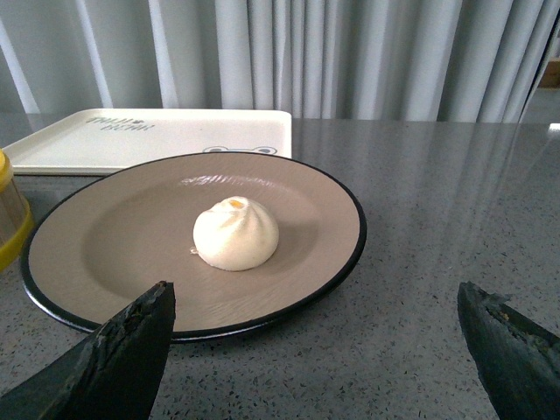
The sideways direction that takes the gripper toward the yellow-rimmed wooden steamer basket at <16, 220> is left.
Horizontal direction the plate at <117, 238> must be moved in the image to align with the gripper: right.
